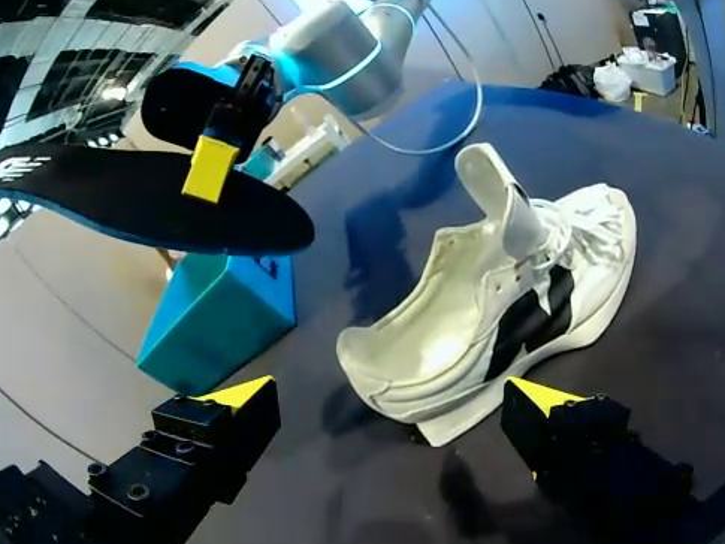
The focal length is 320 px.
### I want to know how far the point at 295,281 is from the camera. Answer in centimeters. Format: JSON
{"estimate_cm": 57.2}

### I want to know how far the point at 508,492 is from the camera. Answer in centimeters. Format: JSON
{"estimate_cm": 17.2}

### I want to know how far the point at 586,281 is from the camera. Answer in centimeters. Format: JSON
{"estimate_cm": 19.2}

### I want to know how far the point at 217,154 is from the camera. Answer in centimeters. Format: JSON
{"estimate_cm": 15.9}

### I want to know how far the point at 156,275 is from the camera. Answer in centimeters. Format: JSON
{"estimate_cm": 224.4}

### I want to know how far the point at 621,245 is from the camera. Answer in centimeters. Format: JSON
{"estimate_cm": 18.0}

